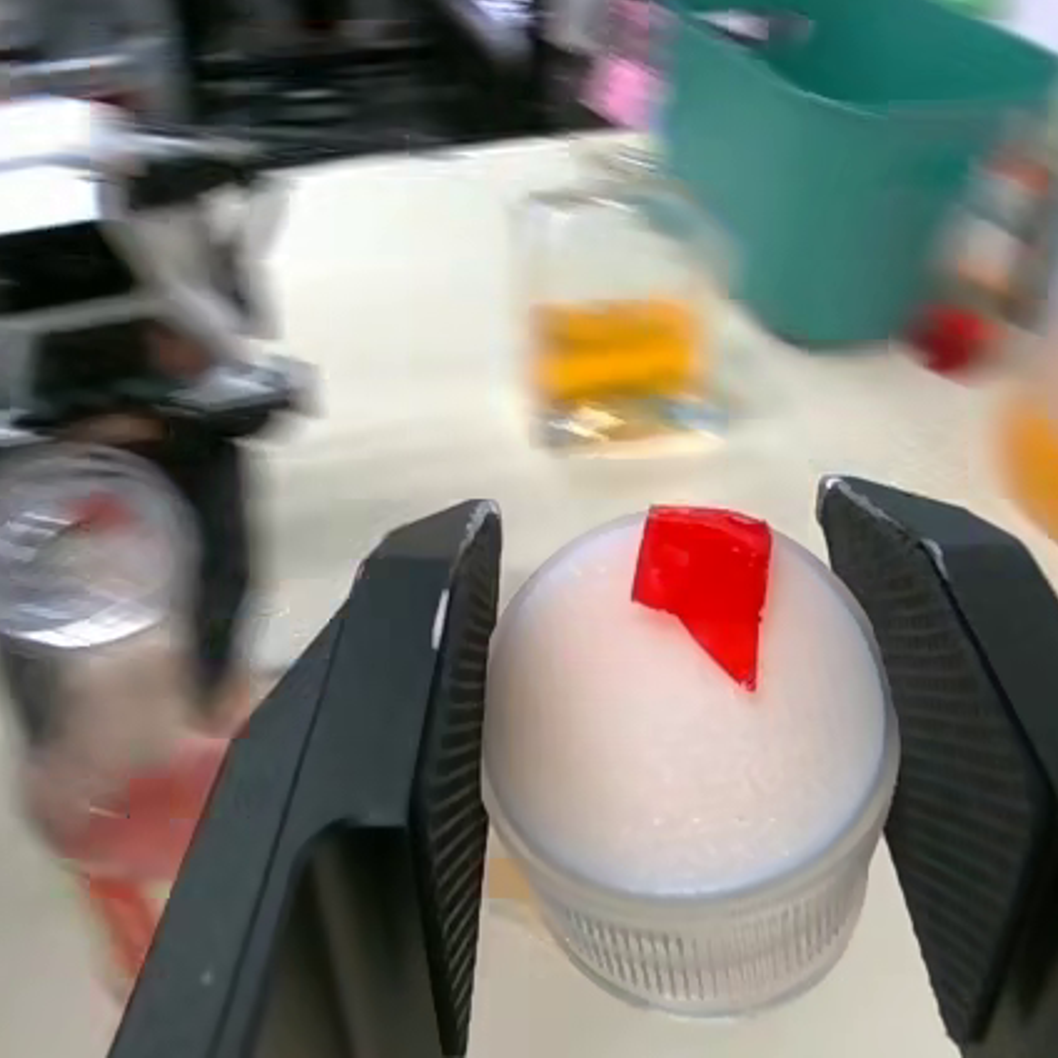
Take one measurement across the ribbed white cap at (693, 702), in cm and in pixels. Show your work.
Physical size ~ 4.2 cm
Opposite edges: (671, 1011), (708, 511)
Apparent size = sqrt((708 - 671)**2 + (1011 - 511)**2) = 501 px
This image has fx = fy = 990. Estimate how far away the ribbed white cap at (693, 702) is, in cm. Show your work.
Depth = focal length * physical size / apparent size = 990 * 4.2 / 501 = 8.3 cm
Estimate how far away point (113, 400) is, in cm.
23.1
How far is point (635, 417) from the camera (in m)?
0.500
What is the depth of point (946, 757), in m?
0.073
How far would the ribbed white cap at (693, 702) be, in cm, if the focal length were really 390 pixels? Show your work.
Depth = focal length * physical size / apparent size = 390 * 4.2 / 501 = 3.3 cm
